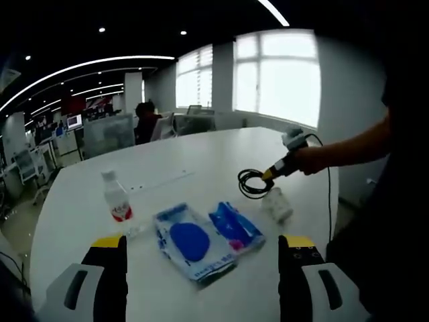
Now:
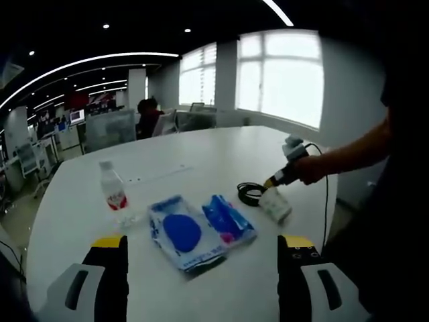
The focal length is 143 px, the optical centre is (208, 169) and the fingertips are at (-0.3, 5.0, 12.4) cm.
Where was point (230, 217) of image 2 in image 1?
[239, 224]
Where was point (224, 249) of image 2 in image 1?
[234, 257]
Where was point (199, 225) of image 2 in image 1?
[207, 233]
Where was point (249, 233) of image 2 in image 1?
[257, 239]
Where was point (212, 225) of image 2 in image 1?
[221, 233]
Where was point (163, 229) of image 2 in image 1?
[170, 239]
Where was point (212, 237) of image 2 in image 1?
[221, 245]
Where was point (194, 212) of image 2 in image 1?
[200, 220]
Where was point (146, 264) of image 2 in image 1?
[155, 275]
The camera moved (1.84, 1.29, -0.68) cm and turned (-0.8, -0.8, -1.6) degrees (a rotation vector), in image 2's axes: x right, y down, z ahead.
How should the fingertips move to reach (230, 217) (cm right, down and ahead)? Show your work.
Same point in image 1: (239, 224)
Lens distortion: small
Corrected for the turn = (239, 224) rotated by (0.8, 0.8, 1.6) degrees = (239, 223)
Disparity in x = 239 - 230 = 9 px, too small to triangulate
Depth ≈ 30.6 cm
Right of the camera ≈ 5.0 cm
Down from the camera ≈ 10.7 cm
Offset = (right, down, depth) - fingertips = (5.0, 10.7, 30.6) - (-0.3, 5.0, 12.4) = (5.3, 5.7, 18.2) cm
Between the fingers? no
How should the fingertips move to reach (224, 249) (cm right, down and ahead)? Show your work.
Same point in image 1: (234, 257)
Lens distortion: too large to triangulate
Depth ≈ 26.3 cm
Right of the camera ≈ 3.4 cm
Down from the camera ≈ 16.8 cm
Offset = (right, down, depth) - fingertips = (3.4, 16.8, 26.3) - (-0.3, 5.0, 12.4) = (3.7, 11.8, 13.9) cm
Between the fingers? no
